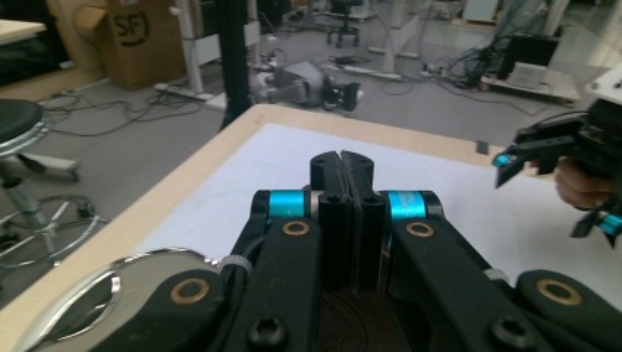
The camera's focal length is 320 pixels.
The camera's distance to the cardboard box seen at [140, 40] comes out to 211.6cm.
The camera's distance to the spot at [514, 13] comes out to 238.0cm.
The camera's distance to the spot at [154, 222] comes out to 39.3cm.
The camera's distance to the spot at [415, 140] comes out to 58.4cm.
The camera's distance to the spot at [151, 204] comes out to 42.6cm.
